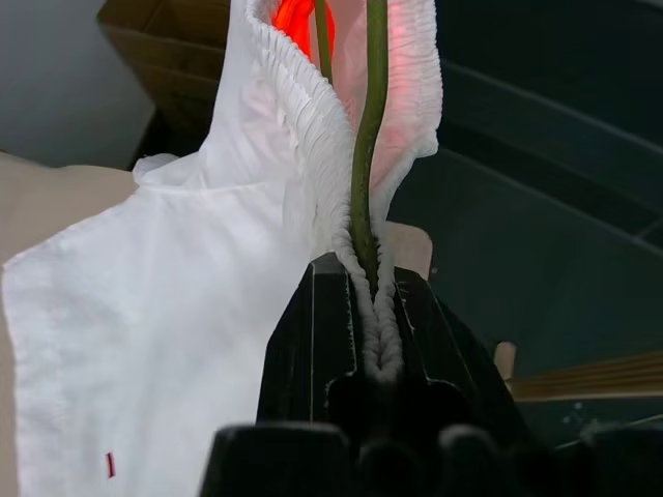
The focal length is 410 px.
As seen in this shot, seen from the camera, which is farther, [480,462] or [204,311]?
[204,311]

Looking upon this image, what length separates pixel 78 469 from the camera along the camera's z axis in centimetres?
26.0

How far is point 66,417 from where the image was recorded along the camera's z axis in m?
0.27

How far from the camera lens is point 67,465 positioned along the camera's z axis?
261 millimetres

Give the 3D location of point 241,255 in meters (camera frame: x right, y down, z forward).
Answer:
(-0.066, 0.006, 0.316)

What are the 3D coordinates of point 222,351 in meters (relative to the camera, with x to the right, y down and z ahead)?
(-0.073, 0.073, 0.286)

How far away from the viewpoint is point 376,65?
96 mm

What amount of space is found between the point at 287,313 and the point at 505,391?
36 millimetres

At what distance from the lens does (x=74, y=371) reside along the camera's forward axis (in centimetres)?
28.6

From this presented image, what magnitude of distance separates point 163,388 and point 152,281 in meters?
0.08

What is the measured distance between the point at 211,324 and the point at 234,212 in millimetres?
92

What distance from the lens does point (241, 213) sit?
331mm

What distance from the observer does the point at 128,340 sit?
293 millimetres

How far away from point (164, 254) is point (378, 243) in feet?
0.90

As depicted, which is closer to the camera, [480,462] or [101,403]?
[480,462]

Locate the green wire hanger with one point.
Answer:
(368, 135)

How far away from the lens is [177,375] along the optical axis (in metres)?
0.28
